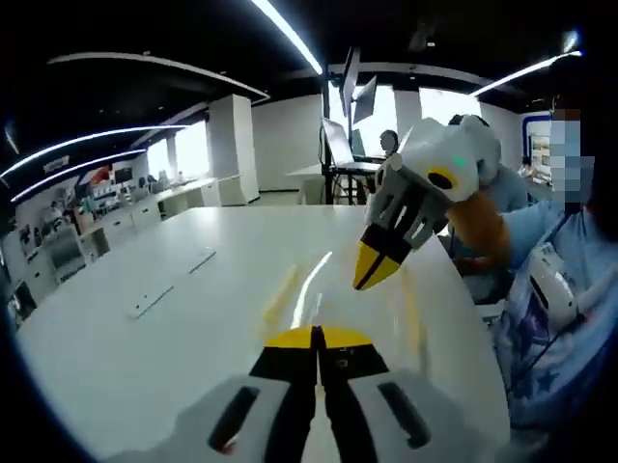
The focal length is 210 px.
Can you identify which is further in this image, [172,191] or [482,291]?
[172,191]

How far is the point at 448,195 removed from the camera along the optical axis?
15.3 cm

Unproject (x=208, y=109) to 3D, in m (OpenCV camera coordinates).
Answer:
(-2.738, -3.080, 4.010)

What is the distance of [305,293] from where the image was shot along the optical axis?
32.2 cm

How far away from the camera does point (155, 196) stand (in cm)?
253.0

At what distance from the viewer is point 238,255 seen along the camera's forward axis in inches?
18.41

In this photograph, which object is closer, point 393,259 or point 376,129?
point 393,259

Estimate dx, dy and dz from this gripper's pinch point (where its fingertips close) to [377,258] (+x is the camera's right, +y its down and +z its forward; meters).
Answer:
(0.064, -0.022, 0.071)

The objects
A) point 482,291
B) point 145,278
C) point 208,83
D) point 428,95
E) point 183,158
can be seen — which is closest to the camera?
point 145,278

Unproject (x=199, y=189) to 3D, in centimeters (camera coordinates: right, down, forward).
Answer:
(-168.8, -59.0, 259.0)

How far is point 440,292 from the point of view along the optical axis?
10.86 inches

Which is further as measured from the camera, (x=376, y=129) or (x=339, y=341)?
(x=376, y=129)

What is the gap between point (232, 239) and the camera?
1.848 ft

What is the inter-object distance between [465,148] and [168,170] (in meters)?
6.811

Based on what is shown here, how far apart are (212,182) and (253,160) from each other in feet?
6.036

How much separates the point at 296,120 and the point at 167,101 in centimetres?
311.0

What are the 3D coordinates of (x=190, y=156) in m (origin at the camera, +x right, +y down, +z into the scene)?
(-3.378, -1.988, 4.526)

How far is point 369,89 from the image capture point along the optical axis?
135.3cm

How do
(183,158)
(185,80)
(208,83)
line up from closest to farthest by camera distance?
(185,80)
(208,83)
(183,158)

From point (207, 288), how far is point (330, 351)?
1.138 ft

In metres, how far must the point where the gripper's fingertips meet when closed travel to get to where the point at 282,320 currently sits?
0.167

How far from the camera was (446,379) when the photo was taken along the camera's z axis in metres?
0.140

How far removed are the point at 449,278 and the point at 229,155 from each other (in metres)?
4.462

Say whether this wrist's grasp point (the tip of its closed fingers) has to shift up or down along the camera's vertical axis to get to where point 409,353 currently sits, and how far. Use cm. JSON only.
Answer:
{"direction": "down", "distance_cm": 9.5}

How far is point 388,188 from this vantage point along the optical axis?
0.622ft

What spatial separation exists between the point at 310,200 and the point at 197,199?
169.2 cm

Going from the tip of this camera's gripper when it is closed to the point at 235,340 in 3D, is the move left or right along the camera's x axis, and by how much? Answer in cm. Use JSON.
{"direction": "left", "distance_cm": 10.5}
